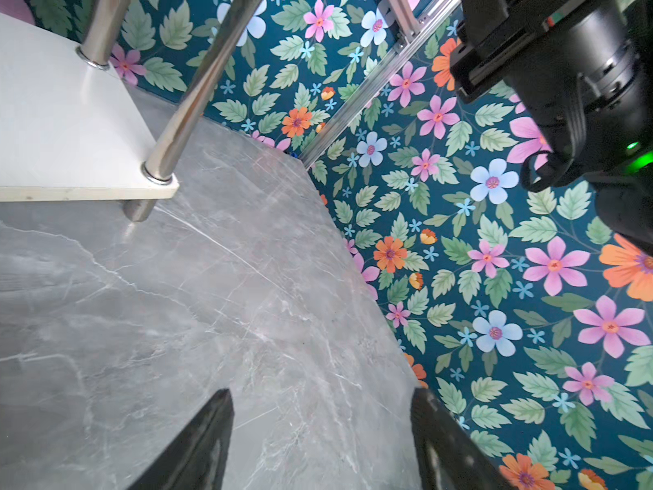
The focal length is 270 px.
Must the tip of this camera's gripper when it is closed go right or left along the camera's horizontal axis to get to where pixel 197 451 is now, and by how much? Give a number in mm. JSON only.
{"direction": "left", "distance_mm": 30}

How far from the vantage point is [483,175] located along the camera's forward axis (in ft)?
1.940

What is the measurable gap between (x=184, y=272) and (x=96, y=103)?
0.619 feet

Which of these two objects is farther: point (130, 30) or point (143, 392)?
point (130, 30)

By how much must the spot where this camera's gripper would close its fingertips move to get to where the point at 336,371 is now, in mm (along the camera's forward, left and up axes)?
(328, -16, -132)

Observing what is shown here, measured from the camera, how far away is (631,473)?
18.04 inches

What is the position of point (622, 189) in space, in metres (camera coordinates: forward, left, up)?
(0.204, -0.220, 0.038)

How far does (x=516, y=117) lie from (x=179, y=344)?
0.691 meters

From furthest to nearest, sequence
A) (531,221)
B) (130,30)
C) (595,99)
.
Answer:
(531,221), (130,30), (595,99)

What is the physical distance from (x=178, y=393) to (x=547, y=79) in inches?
14.49

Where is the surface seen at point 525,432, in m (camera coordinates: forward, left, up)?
(0.542, -0.397, -0.350)

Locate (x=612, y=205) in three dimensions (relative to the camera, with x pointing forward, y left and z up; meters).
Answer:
(0.216, -0.226, 0.029)

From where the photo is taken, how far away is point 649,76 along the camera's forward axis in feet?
0.560

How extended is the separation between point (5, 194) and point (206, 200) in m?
0.235

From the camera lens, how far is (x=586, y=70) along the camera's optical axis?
0.162 metres

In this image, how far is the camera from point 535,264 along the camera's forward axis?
0.539m

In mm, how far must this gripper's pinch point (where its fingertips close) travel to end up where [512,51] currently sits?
206

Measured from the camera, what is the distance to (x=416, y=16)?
2.085 feet

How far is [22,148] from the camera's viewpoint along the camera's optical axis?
0.211m

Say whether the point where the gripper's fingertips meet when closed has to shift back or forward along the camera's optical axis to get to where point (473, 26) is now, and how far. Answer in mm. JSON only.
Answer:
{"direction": "forward", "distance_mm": 65}

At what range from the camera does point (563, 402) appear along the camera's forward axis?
0.509 m

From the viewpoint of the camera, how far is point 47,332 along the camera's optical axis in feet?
0.700

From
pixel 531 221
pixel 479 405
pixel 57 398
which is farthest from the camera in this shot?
pixel 479 405

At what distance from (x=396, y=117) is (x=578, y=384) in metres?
0.645

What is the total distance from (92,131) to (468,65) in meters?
0.330

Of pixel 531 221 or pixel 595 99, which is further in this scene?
pixel 531 221

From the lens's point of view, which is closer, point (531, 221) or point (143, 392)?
point (143, 392)
